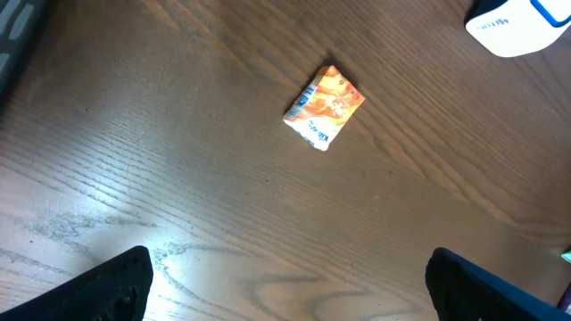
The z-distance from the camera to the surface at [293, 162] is 0.327 m.
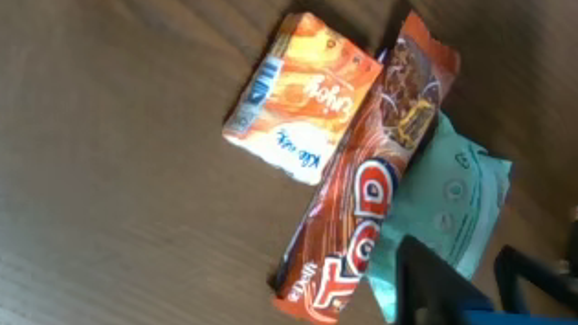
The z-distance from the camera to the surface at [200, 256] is 0.325 m.
